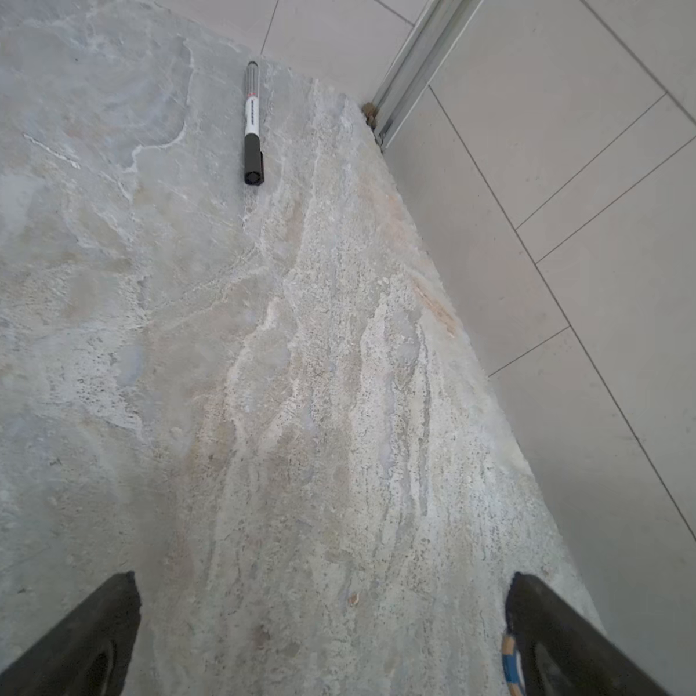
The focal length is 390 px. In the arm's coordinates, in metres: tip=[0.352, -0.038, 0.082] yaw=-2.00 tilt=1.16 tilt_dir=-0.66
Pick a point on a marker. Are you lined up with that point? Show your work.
Marker: at (252, 143)
Where the gripper would land if lowered straight down: (242, 609)
Offset right in the image ~ -0.035 m, ignoring height (the point only appears right of the landing spot because of the viewpoint)
Offset up in the image ~ 0.272 m
Image right, in the arm's axes = (cos(yaw), sin(yaw)) = (cos(-2.00), sin(-2.00)) = (-0.416, -0.909)
Image up, in the arm's axes = (-sin(yaw), cos(yaw)) = (0.909, -0.416)
Move = offset right * image right + offset up * image up = -0.035 * (-0.416, -0.909) + 0.272 * (0.909, -0.416) = (0.262, -0.081) m
Goal = tip + move = (0.352, -0.038) + (0.262, -0.081) = (0.614, -0.119) m
Distance to move = sqrt(0.262**2 + (-0.081)**2) = 0.274 m
Lined up (within 0.02 m)? 0.274 >= 0.02, so no
